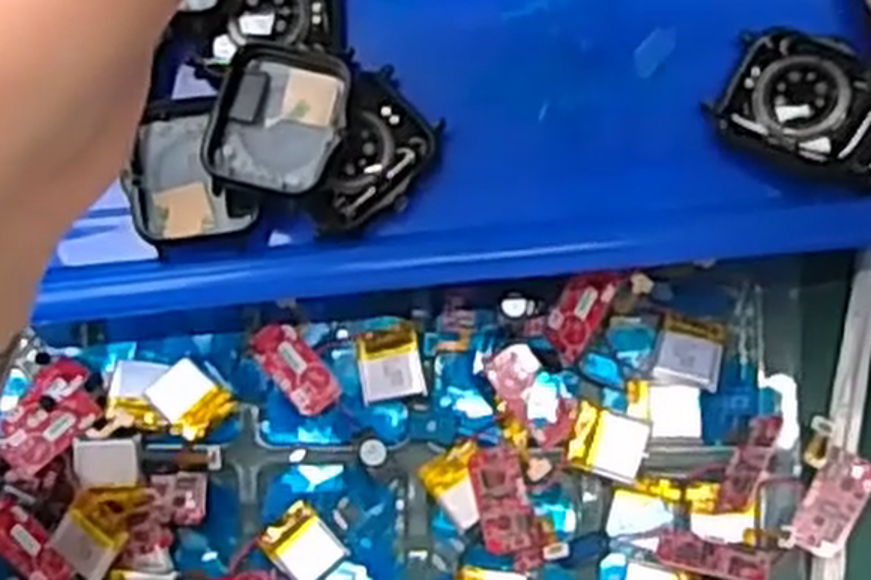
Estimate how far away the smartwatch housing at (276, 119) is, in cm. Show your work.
Edge pixels: (293, 46), (260, 191)
Actual size: about 4.1 cm
Apparent size = sqrt((293 - 260)^2 + (191 - 46)^2) = 149 px
Focal length: about 1200 px
Distance from the camera = focal length * actual size / apparent size = 1200 * 4.1 / 149 = 33.0 cm
